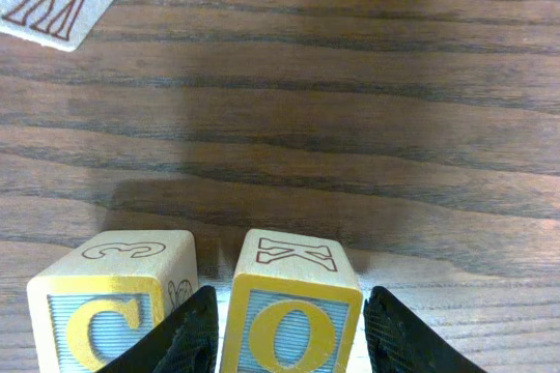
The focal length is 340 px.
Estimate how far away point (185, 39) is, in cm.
9.1
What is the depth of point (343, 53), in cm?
9.3
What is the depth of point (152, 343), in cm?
6.3
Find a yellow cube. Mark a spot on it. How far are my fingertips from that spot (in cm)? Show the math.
Where the fingertips would meet: at (286, 306), depth ≈ 9.5 cm
Yellow cube: at (298, 295), depth ≈ 7.4 cm
Ahead = object depth - fingertip depth = 7.4 - 9.5 = -2.1 cm
Right of the fingertips ≈ 0.3 cm
Down from the fingertips ≈ -1.0 cm
Total distance = √(ahead² + right² + down²) = √((-2.1)² + 0.3² + (-1.0)²) = 2.3 cm
